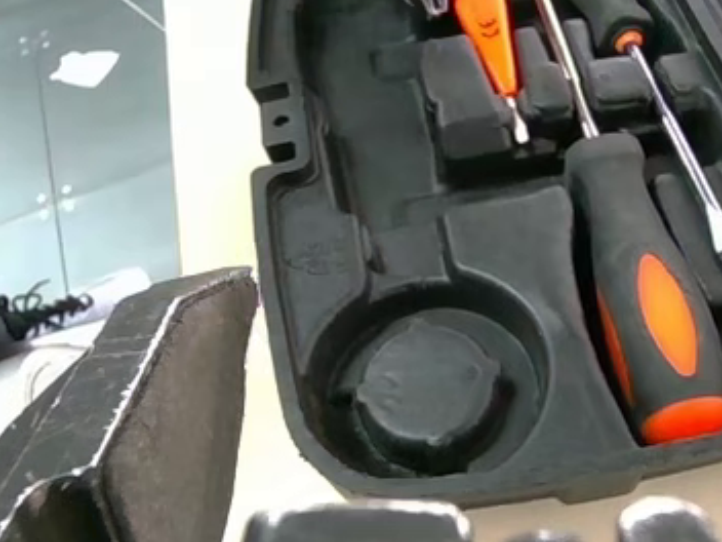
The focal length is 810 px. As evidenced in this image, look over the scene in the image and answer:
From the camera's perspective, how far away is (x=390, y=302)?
0.21 meters

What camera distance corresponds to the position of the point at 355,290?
20.9 centimetres

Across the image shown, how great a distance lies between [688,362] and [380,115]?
137 mm

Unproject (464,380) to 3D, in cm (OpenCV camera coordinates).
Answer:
(2.5, 2.6, 19.2)

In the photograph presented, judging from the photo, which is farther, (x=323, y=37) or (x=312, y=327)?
(x=323, y=37)

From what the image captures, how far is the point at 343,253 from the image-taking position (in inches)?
8.52

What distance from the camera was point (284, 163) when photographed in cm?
24.1

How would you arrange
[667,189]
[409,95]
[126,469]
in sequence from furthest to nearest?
[409,95]
[667,189]
[126,469]

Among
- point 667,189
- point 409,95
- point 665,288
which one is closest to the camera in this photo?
point 665,288

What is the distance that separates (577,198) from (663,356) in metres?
0.06

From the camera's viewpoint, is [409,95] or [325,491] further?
[409,95]

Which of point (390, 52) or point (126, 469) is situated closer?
point (126, 469)

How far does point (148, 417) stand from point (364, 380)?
132mm

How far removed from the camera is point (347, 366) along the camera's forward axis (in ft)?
0.67

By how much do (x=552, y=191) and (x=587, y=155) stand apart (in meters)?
0.01

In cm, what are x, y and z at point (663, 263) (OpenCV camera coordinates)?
(7.4, -0.2, 19.2)

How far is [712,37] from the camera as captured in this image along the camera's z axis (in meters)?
0.23

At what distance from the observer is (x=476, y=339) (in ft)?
0.67

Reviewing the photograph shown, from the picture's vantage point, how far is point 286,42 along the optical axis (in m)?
0.27

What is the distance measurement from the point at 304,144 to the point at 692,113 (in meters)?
0.11

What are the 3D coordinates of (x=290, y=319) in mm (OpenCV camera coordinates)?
(-17, 12, 206)

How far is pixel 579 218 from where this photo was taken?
0.697 ft

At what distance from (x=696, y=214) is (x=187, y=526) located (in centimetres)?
17.9
